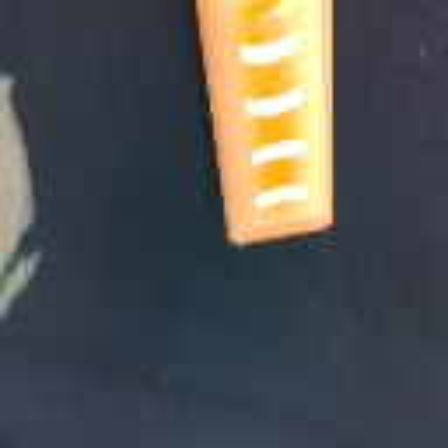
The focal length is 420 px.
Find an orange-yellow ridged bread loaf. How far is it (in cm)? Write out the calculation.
Pixel: (271, 64)
Edge pixels: (215, 122), (330, 122)
Size in pixels = 330 − 215 = 115 px
Physical size ≈ 4.1 cm
Depth = focal length × physical size / size in pixels = 420 × 4.1 / 115 = 15.0 cm
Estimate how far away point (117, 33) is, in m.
0.161
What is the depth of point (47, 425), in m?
0.244
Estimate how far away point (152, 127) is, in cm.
17.6
